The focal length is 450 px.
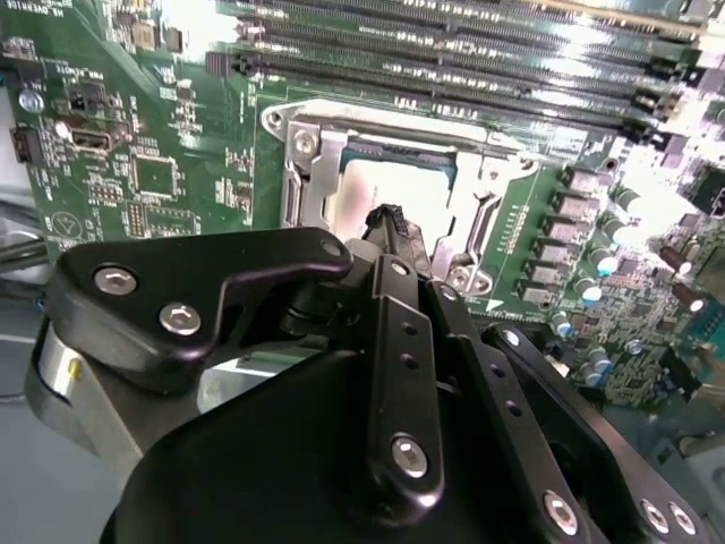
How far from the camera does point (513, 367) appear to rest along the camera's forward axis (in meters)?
0.112

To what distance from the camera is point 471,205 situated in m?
0.173

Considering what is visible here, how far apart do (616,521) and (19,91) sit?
0.710ft

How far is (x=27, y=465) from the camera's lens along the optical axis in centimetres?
16.6

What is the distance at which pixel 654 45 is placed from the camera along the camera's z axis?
14.4cm

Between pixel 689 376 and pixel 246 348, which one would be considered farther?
pixel 689 376

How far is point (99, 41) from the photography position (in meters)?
0.151

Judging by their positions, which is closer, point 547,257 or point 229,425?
point 229,425

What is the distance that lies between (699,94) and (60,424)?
0.192m

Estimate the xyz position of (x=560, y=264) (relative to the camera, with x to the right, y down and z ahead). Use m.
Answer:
(0.085, -0.002, 0.192)

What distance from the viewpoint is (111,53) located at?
0.153 metres

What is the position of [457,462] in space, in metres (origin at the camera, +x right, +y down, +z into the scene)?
(0.017, 0.034, 0.078)

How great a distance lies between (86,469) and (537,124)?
21.1cm

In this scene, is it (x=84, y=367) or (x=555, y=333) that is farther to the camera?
(x=555, y=333)

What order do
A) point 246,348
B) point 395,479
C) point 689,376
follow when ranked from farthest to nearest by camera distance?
point 689,376 > point 246,348 > point 395,479

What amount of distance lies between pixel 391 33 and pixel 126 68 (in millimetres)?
93

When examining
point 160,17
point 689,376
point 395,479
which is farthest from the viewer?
point 689,376

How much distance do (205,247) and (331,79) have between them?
87mm

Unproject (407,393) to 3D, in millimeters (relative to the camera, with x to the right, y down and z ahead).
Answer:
(8, 21, 77)

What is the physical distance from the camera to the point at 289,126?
160 millimetres

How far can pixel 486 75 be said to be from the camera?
0.496 ft

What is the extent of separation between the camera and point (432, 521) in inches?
2.59

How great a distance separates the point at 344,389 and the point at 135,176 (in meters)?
0.140
